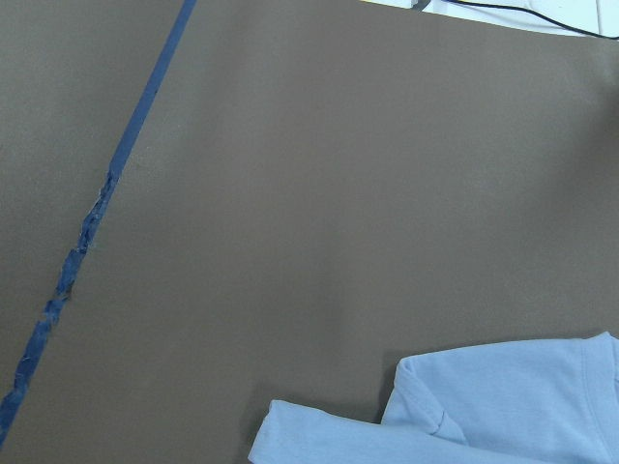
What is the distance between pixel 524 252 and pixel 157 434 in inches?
9.40

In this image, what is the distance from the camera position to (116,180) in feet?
0.962

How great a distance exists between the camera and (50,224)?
27.8 cm

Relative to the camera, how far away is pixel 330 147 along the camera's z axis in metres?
0.311

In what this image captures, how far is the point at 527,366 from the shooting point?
253 millimetres

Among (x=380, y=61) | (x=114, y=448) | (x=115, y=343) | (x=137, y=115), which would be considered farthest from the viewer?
(x=380, y=61)

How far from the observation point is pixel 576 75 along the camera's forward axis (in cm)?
34.7

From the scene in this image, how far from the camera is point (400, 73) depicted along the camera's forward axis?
340 millimetres

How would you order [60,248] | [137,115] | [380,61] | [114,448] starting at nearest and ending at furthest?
[114,448], [60,248], [137,115], [380,61]

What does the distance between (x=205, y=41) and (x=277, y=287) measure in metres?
0.206

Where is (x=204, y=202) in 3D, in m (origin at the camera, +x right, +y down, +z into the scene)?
(-0.068, -0.021, 0.289)

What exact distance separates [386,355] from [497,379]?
6.2cm

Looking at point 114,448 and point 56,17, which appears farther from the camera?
point 56,17

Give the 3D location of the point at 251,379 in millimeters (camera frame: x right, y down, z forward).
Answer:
(-32, 79, 245)

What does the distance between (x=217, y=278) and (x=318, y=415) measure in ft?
0.316

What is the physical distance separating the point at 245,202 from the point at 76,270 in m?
0.108

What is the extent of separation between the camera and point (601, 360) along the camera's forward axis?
0.257 metres

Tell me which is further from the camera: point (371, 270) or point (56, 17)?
point (56, 17)

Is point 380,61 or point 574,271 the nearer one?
point 574,271

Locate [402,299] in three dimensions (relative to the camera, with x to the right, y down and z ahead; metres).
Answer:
(0.055, 0.038, 0.268)

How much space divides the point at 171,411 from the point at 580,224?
0.275 metres

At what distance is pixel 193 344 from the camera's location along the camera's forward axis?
0.251 meters

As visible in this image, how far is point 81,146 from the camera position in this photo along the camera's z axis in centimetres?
30.3
